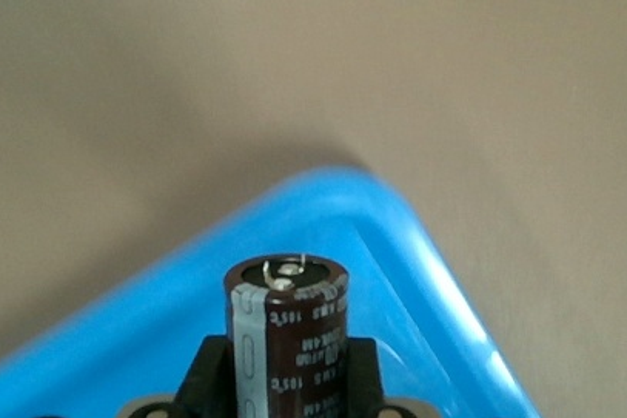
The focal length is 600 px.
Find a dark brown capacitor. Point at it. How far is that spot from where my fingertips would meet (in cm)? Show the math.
Where the fingertips would meet: pixel (287, 393), depth ≈ 16.4 cm
Dark brown capacitor: pixel (287, 358), depth ≈ 13.3 cm
Ahead = object depth − fingertip depth = 13.3 − 16.4 = -3.1 cm
Right of the fingertips ≈ 0.2 cm
Down from the fingertips ≈ -1.9 cm
Straight-line distance = √(ahead² + right² + down²) = √((-3.1)² + 0.2² + (-1.9)²) = 3.6 cm
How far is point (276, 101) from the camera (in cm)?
25.5
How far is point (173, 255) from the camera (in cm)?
25.9
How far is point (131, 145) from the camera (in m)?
0.253
